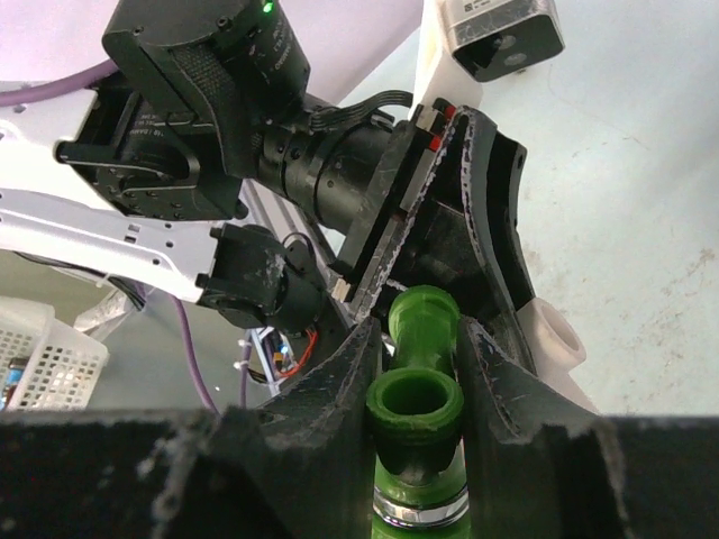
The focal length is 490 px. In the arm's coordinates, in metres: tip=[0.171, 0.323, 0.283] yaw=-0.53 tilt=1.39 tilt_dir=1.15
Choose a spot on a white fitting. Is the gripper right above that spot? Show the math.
White fitting: at (558, 350)
Spot straight below the gripper: (604, 440)
Offset right in the picture ≈ 0.024 m, ignoring height (the point only appears left of the landing spot because of the viewpoint)
Offset up in the picture ≈ 0.010 m
Picture right, in the arm's axes = (cos(yaw), sin(yaw)) = (cos(-0.53), sin(-0.53)) = (0.863, -0.506)
Picture up, in the arm's axes = (-sin(yaw), cos(yaw)) = (0.506, 0.863)
Move = offset right · picture right + offset up · picture up = 0.024 · (0.863, -0.506) + 0.010 · (0.506, 0.863) = (0.026, -0.004) m
Target = tip + move = (0.171, 0.323) + (0.026, -0.004) = (0.197, 0.319) m
Length of the move = √(0.026² + (-0.004)²) = 0.026 m
Lined up (within 0.02 m)? 0.026 ≥ 0.02, so no
